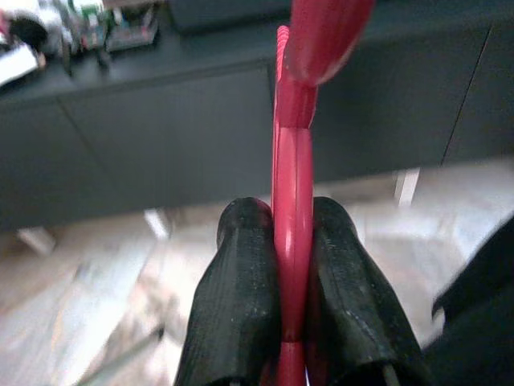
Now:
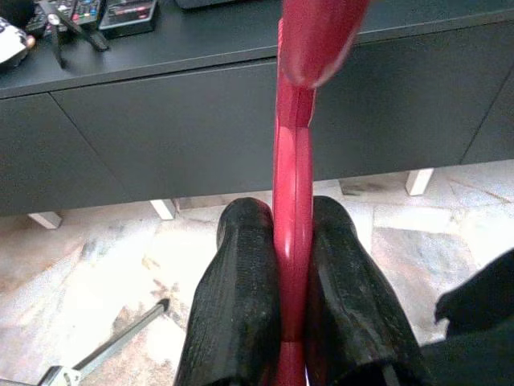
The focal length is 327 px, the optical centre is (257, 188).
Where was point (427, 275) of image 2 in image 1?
[421, 279]
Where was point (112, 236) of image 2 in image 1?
[107, 256]
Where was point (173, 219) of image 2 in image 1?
[169, 237]
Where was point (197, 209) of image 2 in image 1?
[193, 226]
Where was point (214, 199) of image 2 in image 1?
[210, 216]
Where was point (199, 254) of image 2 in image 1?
[196, 270]
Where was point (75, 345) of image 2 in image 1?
[67, 368]
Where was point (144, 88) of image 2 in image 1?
[147, 95]
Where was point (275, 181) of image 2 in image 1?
on the gripper
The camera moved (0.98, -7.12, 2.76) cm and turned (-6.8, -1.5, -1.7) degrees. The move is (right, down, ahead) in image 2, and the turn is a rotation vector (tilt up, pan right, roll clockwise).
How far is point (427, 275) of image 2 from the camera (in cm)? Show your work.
In image 1: (421, 279)
Lens distortion: small
With the camera's turn undone = (421, 279) rotated by (6.8, 1.5, 1.7) degrees = (425, 244)
Parallax in y = 244 − 275 = -31 px
Pixels from centre = 244 − 188 = 56 px
Depth = (focal length × move down − pixels from centre × move ahead) / parallax = (327 × (-7.12) − 56 × 2.76) / (-31) = (-2328.24 − 154.56) / (-31) = -2482.8 / (-31) = 80.1 cm
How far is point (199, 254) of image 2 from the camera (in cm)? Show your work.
In image 1: (196, 270)
Lens distortion: small
With the camera's turn undone = (196, 270) rotated by (6.8, 1.5, 1.7) degrees = (204, 228)
Parallax in y = 228 − 254 = -26 px
Pixels from centre = 228 − 188 = 40 px
Depth = (focal length × move down − pixels from centre × move ahead) / parallax = (327 × (-7.12) − 40 × 2.76) / (-26) = (-2328.24 − 110.4) / (-26) = -2438.64 / (-26) = 93.8 cm
